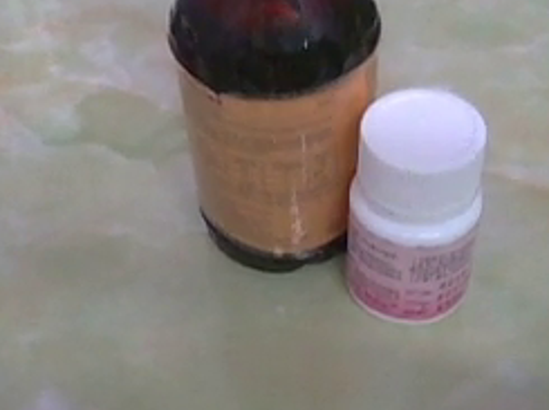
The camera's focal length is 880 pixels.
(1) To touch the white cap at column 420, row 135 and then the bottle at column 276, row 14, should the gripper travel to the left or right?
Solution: left
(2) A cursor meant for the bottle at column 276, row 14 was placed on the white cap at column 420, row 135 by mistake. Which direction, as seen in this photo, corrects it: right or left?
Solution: left
